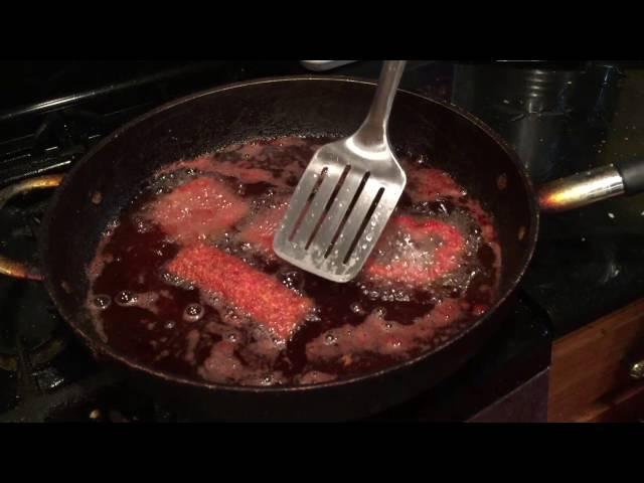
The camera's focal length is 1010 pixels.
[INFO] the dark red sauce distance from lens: 62.3 cm.
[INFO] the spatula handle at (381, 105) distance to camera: 65.1 cm.
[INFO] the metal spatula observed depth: 65.7 cm.
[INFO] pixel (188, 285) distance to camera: 64.8 cm.
